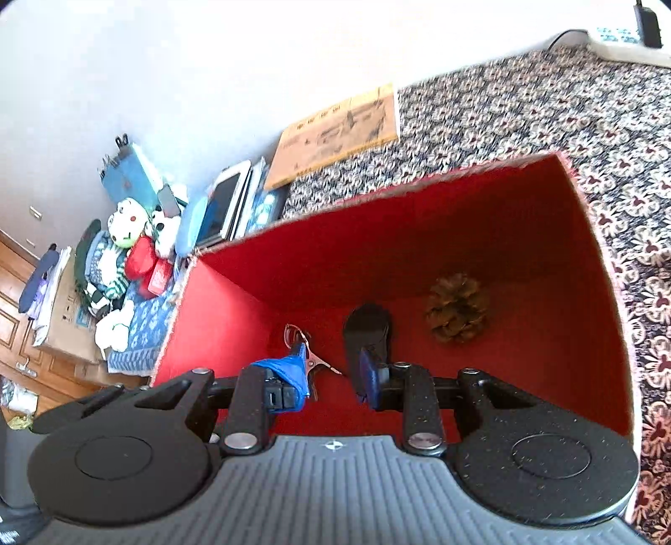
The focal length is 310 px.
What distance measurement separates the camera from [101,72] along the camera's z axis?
453 millimetres

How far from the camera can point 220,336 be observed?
0.27 meters

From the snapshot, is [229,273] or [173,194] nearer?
[229,273]

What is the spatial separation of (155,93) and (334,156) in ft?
1.50

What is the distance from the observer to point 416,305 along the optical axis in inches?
10.02

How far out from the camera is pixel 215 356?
0.850 feet

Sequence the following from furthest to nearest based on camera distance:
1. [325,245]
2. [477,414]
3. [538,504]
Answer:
[325,245]
[477,414]
[538,504]

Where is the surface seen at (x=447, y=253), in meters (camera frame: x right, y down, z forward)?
(0.076, -0.014, 0.204)

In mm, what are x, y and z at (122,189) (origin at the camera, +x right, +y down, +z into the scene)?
(-594, -235, 704)

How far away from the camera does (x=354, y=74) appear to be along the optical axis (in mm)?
474

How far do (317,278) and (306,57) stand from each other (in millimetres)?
431

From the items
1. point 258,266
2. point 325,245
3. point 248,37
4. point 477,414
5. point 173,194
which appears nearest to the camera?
point 477,414

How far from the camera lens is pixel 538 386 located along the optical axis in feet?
0.56

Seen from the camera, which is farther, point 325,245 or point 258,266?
point 258,266

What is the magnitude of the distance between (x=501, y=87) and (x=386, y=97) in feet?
0.62

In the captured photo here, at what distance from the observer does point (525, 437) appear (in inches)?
2.00

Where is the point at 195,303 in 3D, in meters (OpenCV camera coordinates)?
(-0.121, 0.026, 0.251)

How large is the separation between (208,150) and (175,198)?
141mm

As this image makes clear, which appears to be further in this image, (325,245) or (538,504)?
(325,245)

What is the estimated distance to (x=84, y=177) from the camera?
0.76 m

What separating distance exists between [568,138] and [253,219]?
0.48 meters

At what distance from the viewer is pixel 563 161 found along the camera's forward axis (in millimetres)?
114

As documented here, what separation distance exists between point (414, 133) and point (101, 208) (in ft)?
3.55
